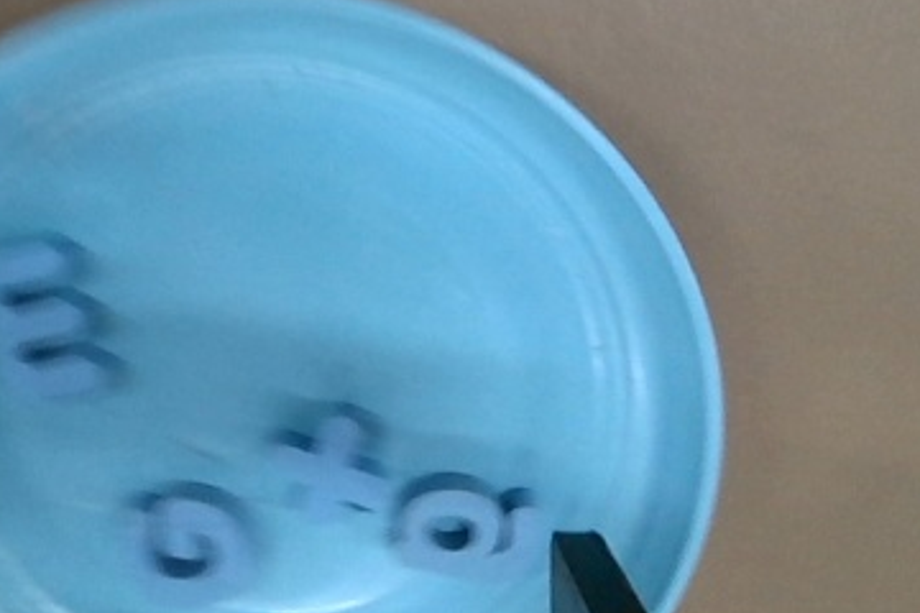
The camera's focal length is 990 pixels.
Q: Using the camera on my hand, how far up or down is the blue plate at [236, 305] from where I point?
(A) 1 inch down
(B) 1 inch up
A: (B) 1 inch up
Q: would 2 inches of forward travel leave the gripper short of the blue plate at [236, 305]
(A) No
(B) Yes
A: (B) Yes
